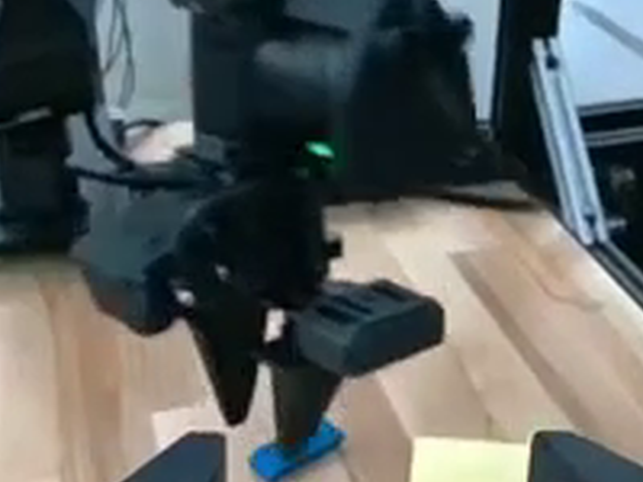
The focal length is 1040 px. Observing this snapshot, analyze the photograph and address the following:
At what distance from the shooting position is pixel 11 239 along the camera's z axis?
0.72 metres

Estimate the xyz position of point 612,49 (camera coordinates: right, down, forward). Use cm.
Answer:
(88.6, -58.0, 323.0)

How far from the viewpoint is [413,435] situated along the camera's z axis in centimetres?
56.4

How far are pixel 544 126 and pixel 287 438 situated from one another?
0.37 meters

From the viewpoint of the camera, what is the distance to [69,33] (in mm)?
689

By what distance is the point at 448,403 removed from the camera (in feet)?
1.93

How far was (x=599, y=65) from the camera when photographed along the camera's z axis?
10.194 ft

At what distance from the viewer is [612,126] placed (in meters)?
0.86

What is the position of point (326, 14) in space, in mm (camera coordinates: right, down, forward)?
(1, -80, 376)

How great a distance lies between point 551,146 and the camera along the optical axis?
77.3cm

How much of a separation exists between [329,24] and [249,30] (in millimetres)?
42

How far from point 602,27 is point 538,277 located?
2.89 meters

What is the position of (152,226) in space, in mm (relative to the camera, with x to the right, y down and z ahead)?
(-71, -6, 440)

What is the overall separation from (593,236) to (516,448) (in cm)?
23.7

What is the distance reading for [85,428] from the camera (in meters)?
0.57

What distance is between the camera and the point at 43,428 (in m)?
0.57

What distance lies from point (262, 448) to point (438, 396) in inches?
4.33
